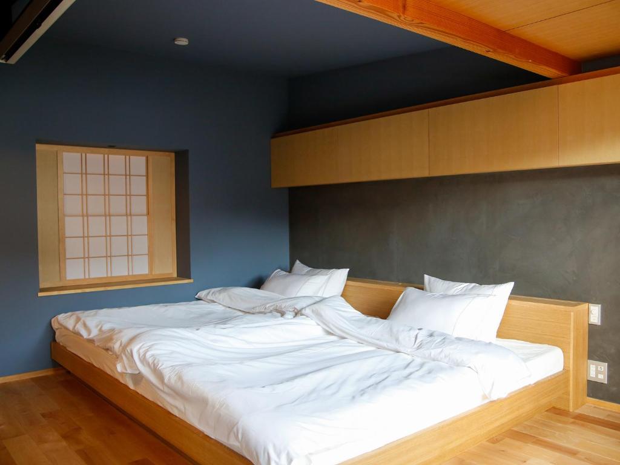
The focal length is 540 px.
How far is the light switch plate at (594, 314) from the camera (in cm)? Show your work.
Edges: (595, 303), (594, 325)
Actual size: about 13.4 cm
Size in pixels = sqrt((595 - 594)^2 + (325 - 303)^2) = 22 px
Distance = focal length * actual size / size in pixels = 540 * 13.4 / 22 = 328.9 cm
